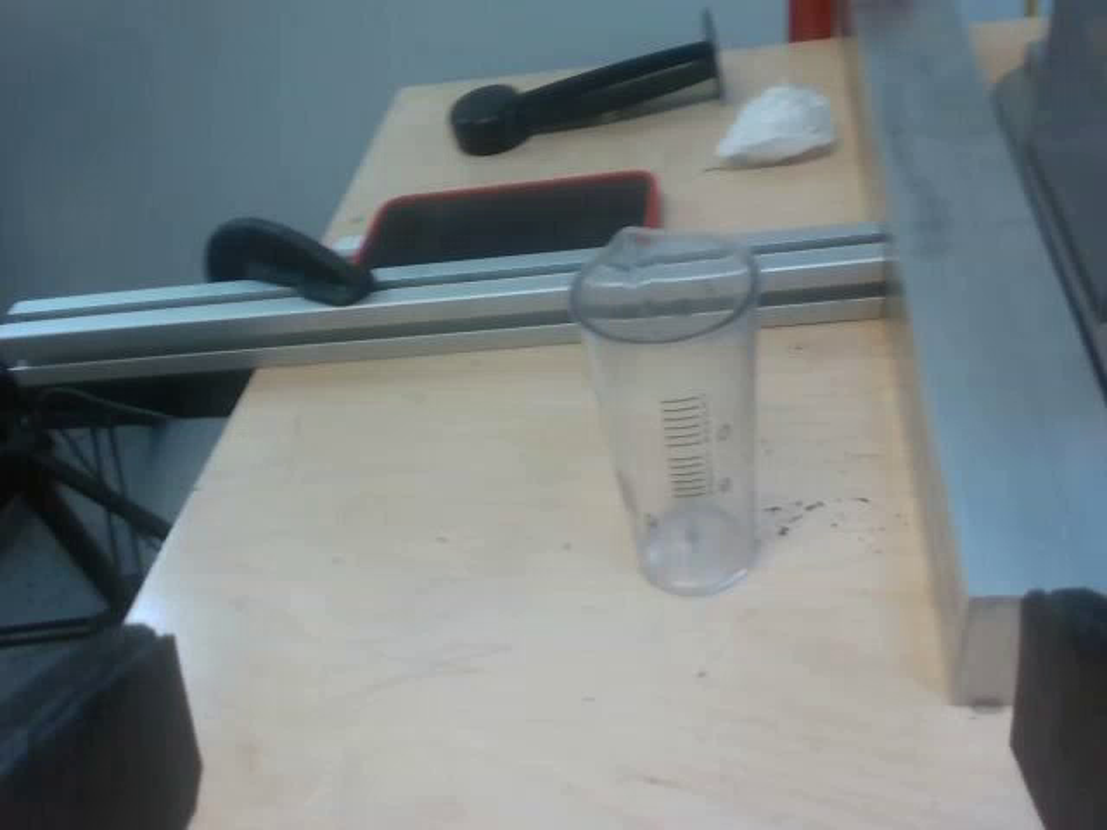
the crumpled white cloth longest visible dimension = 2 inches.
the black clamp handle measured width = 1 inch.
closer: the pale wooden bench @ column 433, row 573 or the aluminium rail = The pale wooden bench.
camera-to-black clamp handle distance = 18 inches.
